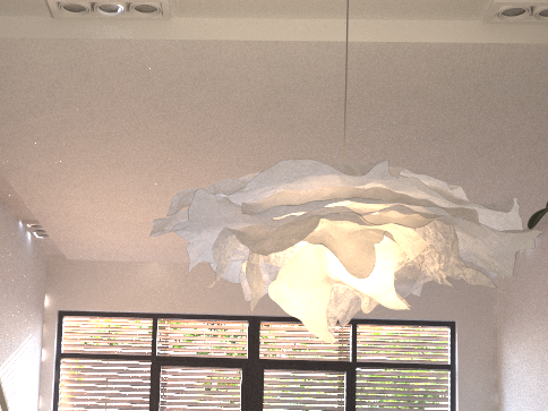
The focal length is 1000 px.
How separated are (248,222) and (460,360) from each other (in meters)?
8.96

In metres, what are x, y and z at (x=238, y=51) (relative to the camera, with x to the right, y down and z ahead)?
(-0.21, -0.86, 5.78)

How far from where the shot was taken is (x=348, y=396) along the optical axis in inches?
444

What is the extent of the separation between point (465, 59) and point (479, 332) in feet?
20.0

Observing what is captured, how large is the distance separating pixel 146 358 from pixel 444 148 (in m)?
5.21

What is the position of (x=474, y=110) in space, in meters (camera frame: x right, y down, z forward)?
(1.27, -0.59, 6.64)

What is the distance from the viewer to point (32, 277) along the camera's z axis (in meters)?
10.6

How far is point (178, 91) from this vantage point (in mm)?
6343

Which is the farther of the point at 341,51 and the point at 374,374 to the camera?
the point at 374,374

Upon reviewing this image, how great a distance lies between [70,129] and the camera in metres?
7.02

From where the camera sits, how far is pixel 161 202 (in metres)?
8.79

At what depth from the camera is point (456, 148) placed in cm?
737

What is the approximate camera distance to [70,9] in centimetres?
552

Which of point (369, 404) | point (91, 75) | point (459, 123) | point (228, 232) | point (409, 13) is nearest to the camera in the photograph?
point (228, 232)

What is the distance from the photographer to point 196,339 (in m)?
11.5

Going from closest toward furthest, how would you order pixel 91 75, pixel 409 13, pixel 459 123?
pixel 409 13 → pixel 91 75 → pixel 459 123

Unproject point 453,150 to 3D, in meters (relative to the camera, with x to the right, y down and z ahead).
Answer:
(1.27, -0.38, 7.39)

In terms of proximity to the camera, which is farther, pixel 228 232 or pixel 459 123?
pixel 459 123

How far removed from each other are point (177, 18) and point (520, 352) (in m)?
6.25

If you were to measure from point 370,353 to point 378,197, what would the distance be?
353 inches

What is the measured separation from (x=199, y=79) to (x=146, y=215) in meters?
3.26

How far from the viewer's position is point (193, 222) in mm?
2863

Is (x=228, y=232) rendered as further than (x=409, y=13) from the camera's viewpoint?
No
